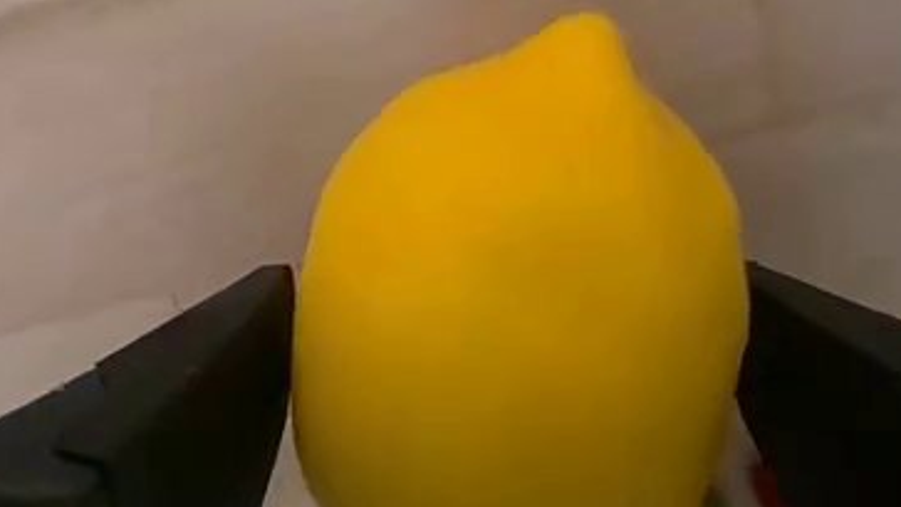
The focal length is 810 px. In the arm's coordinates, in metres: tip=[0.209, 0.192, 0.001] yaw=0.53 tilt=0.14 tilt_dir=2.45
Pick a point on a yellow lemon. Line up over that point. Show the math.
Yellow lemon: pixel (523, 320)
Going straight down, the gripper lands at: (502, 311)
Gap right in the image ~ 0.000 m
Gap up in the image ~ 0.010 m
Image right, in the arm's axes = (cos(yaw), sin(yaw)) = (cos(0.53), sin(0.53)) = (0.863, 0.506)
Image up, in the arm's axes = (-sin(yaw), cos(yaw)) = (-0.506, 0.863)
Move = gap right * image right + gap up * image up = 0.000 * (0.863, 0.506) + 0.010 * (-0.506, 0.863) = (-0.005, 0.009) m
Goal = tip + move = (0.209, 0.192) + (-0.005, 0.009) = (0.204, 0.201) m
Distance to move = sqrt((-0.005)**2 + 0.009**2) = 0.010 m
Lined up to begin with (within 0.02 m)? 0.010 < 0.02, so yes
